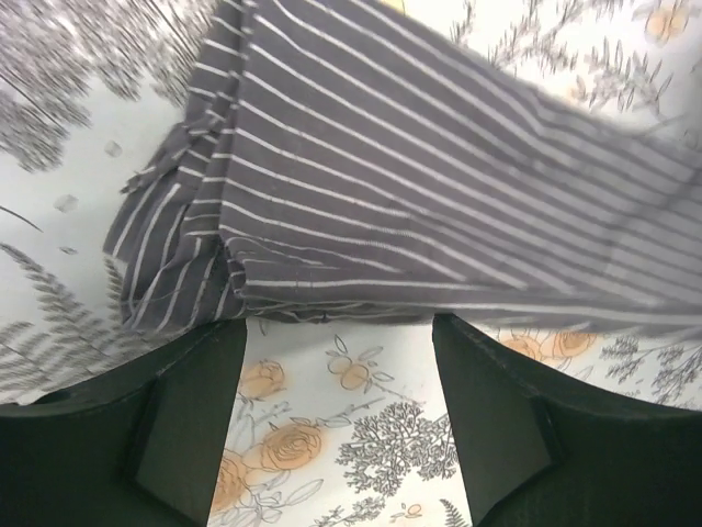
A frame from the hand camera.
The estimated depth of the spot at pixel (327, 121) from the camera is 0.136 m.
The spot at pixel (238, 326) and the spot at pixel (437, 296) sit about 0.076 m from each other.
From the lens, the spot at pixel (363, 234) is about 0.152 m away.
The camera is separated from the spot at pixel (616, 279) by 0.193 m.
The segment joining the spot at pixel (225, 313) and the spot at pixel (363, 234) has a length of 0.054 m.
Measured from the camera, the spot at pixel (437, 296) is 0.167 m away.
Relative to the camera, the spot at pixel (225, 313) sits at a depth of 0.138 m.
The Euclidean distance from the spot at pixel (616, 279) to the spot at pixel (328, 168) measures 0.144 m.
